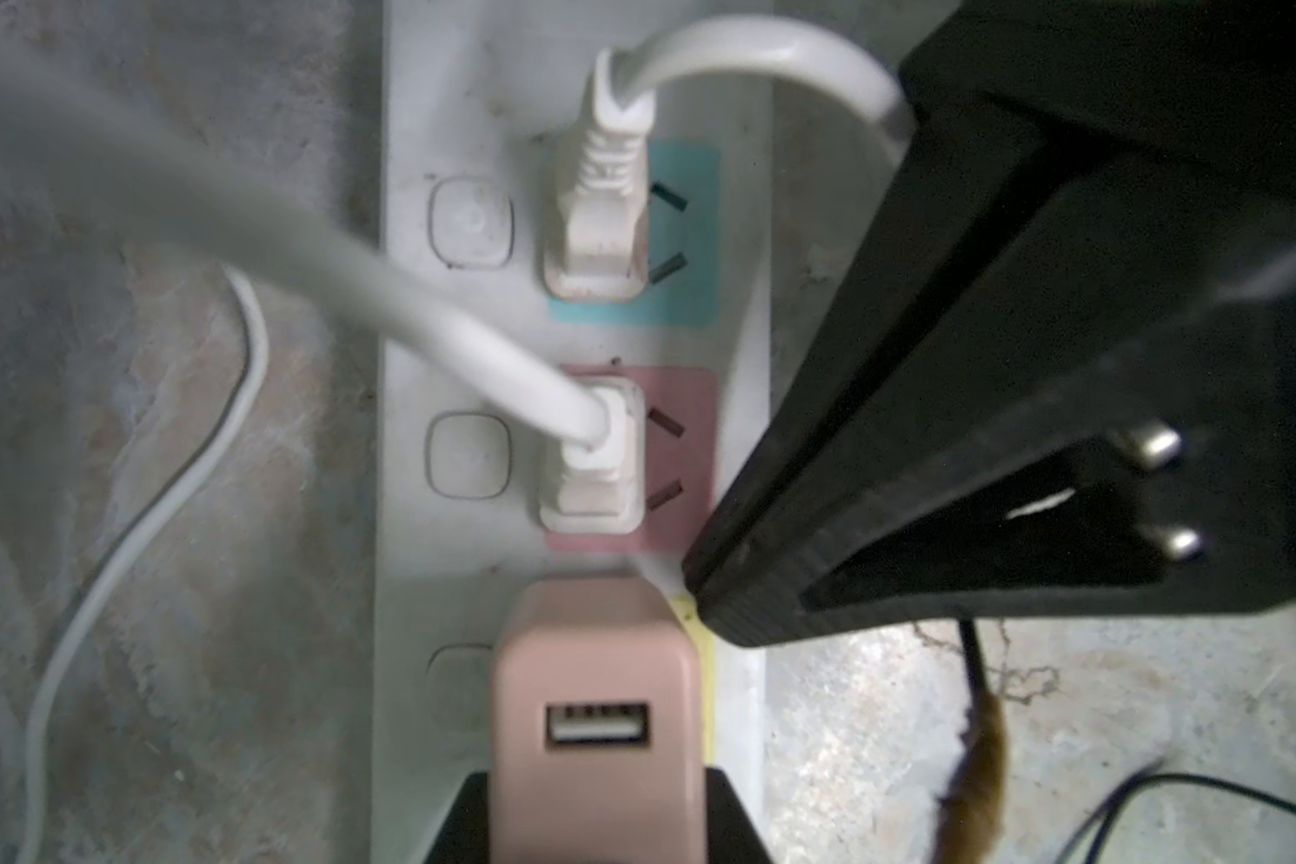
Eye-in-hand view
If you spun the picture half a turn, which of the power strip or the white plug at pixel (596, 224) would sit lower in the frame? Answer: the power strip
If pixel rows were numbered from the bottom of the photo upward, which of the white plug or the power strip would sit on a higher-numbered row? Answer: the power strip
